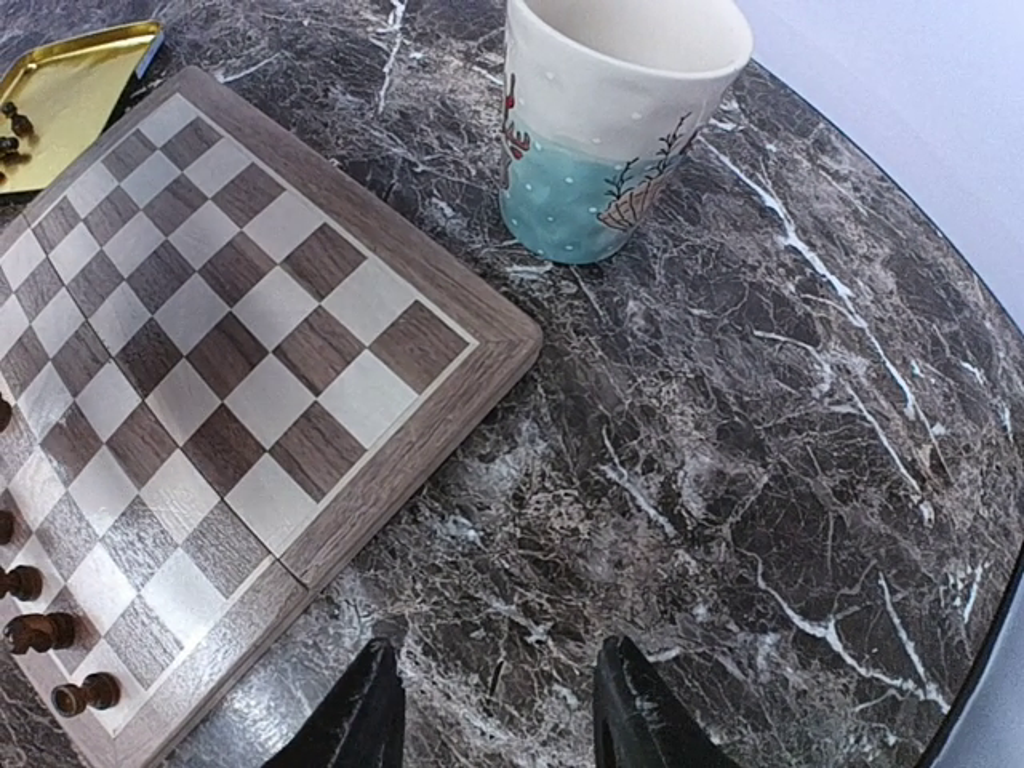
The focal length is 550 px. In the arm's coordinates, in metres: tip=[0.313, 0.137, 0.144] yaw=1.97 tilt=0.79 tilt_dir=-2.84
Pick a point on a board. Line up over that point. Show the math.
Board: pixel (244, 356)
Spot straight below the gripper: (467, 613)
Gap right in the picture ≈ -0.100 m
Gap up in the picture ≈ 0.103 m
Picture right, in the arm's axes = (cos(yaw), sin(yaw)) = (cos(1.97), sin(1.97)) = (-0.389, 0.921)
Picture up, in the arm's axes = (-sin(yaw), cos(yaw)) = (-0.921, -0.389)
Move = gap right × picture right + gap up × picture up = -0.100 × (-0.389, 0.921) + 0.103 × (-0.921, -0.389) = (-0.056, -0.132) m
Goal = tip + move = (0.313, 0.137) + (-0.056, -0.132) = (0.257, 0.005) m
Distance to move = √((-0.056)² + (-0.132)²) = 0.143 m
Already lined up (within 0.02 m)? 0.143 ≥ 0.02, so no
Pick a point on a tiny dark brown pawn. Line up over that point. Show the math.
Tiny dark brown pawn: pixel (98, 692)
Spot straight below the gripper: (467, 613)
Gap right in the picture ≈ -0.155 m
Gap up in the picture ≈ -0.048 m
Picture right, in the arm's axes = (cos(yaw), sin(yaw)) = (cos(1.97), sin(1.97)) = (-0.389, 0.921)
Picture up, in the arm's axes = (-sin(yaw), cos(yaw)) = (-0.921, -0.389)
Move = gap right × picture right + gap up × picture up = -0.155 × (-0.389, 0.921) + (-0.048) × (-0.921, -0.389) = (0.105, -0.124) m
Goal = tip + move = (0.313, 0.137) + (0.105, -0.124) = (0.418, 0.013) m
Distance to move = √(0.105² + (-0.124)²) = 0.162 m
Already lined up (within 0.02 m)? 0.162 ≥ 0.02, so no
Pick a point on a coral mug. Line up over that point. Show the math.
Coral mug: pixel (613, 80)
Spot straight below the gripper: (467, 613)
Gap right in the picture ≈ 0.036 m
Gap up in the picture ≈ 0.158 m
Picture right, in the arm's axes = (cos(yaw), sin(yaw)) = (cos(1.97), sin(1.97)) = (-0.389, 0.921)
Picture up, in the arm's axes = (-sin(yaw), cos(yaw)) = (-0.921, -0.389)
Move = gap right × picture right + gap up × picture up = 0.036 × (-0.389, 0.921) + 0.158 × (-0.921, -0.389) = (-0.160, -0.028) m
Goal = tip + move = (0.313, 0.137) + (-0.160, -0.028) = (0.153, 0.109) m
Distance to move = √((-0.160)² + (-0.028)²) = 0.162 m
Already lined up (within 0.02 m)? 0.162 ≥ 0.02, so no
